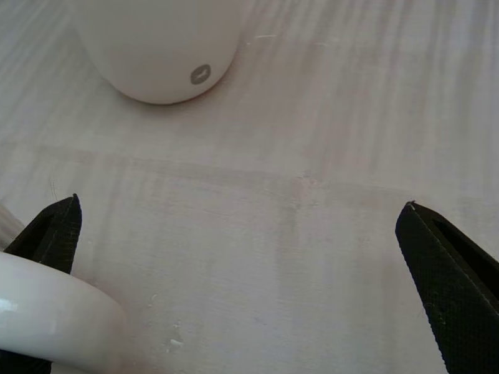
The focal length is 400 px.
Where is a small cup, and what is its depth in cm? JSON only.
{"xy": [162, 50], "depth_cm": 15.6}
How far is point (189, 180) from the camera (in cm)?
17.0
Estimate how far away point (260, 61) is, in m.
0.198
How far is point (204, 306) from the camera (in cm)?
14.5
